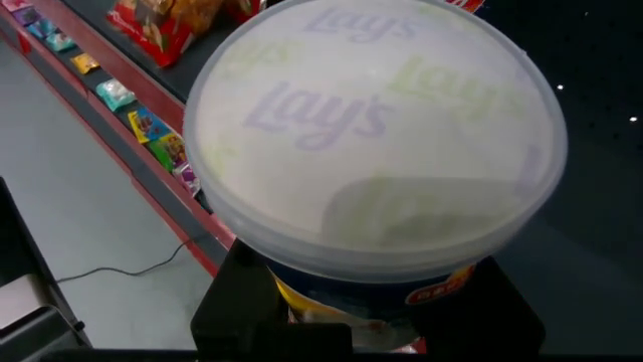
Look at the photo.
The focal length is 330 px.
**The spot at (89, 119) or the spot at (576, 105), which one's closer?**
The spot at (576, 105)

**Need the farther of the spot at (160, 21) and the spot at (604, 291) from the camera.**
The spot at (160, 21)

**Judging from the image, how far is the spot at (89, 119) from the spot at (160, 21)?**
130.2 centimeters

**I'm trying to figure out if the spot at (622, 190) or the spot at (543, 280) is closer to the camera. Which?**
The spot at (543, 280)

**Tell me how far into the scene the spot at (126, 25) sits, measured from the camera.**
46.7 centimeters

